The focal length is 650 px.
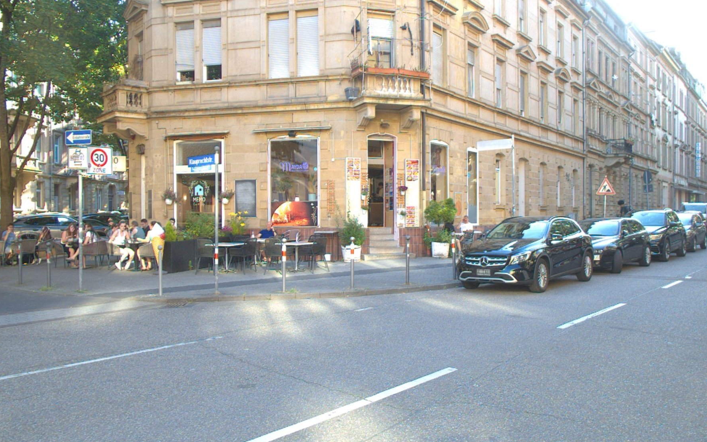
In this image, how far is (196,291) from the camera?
13768 millimetres

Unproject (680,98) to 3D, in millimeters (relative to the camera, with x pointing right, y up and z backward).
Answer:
(36233, 12952, -71123)

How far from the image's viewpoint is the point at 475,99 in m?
25.3

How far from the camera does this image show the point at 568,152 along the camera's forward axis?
34.8 metres

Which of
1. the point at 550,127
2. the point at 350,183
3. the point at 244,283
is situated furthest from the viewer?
the point at 550,127

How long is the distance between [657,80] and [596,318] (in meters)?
57.4

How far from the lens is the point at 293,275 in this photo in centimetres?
1645

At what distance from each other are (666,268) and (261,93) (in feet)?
43.2

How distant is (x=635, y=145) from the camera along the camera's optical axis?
5139cm

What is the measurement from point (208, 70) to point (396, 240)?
8.44 m

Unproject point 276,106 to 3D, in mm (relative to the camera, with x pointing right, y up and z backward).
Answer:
(-2471, 3505, -20665)

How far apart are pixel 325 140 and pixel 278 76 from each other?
2.66 m

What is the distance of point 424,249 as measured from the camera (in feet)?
69.1

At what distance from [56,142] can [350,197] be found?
135 feet

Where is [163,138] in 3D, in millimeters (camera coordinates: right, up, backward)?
(-6516, 2716, -22182)

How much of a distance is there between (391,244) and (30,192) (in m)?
36.7

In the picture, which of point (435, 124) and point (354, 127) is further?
point (435, 124)

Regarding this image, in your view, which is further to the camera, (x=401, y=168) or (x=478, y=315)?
(x=401, y=168)

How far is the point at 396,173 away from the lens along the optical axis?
2088 cm

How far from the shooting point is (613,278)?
15548 millimetres

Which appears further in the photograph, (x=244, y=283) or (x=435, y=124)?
(x=435, y=124)

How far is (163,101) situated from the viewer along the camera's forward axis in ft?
72.6

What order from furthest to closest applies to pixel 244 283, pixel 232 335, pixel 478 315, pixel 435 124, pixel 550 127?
pixel 550 127, pixel 435 124, pixel 244 283, pixel 478 315, pixel 232 335
